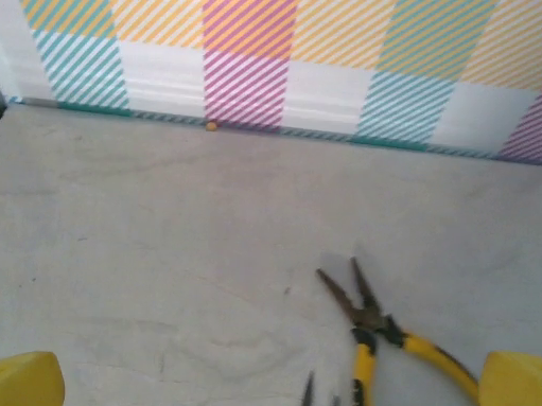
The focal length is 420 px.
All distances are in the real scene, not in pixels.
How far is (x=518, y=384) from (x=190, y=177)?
1.207 feet

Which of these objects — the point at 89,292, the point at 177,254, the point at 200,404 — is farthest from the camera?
the point at 177,254

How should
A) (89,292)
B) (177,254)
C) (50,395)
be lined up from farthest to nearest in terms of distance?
(177,254) > (89,292) > (50,395)

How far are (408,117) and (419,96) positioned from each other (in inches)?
1.05

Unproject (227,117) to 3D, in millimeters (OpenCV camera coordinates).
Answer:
(-50, -99, 484)

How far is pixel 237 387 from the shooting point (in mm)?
293

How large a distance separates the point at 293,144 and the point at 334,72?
0.09 meters

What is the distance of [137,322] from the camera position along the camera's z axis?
317 millimetres

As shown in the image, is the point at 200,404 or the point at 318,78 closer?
the point at 200,404

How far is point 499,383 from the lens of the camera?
0.09 m

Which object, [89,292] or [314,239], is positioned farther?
[314,239]

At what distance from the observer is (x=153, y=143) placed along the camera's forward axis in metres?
0.45

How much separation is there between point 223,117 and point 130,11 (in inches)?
5.62

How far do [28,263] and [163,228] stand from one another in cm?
11.4

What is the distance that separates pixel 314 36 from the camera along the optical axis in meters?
0.41

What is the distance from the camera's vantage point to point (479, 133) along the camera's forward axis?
478 mm

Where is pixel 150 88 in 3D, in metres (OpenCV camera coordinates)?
(-0.134, -0.126, 0.463)

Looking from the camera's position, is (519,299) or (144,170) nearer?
(519,299)

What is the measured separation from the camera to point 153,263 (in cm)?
35.2

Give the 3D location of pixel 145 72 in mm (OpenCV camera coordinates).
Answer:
(-134, -140, 449)

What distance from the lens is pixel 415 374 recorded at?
1.023 ft

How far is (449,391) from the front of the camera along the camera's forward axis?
0.31m

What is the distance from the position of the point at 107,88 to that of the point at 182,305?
0.902ft
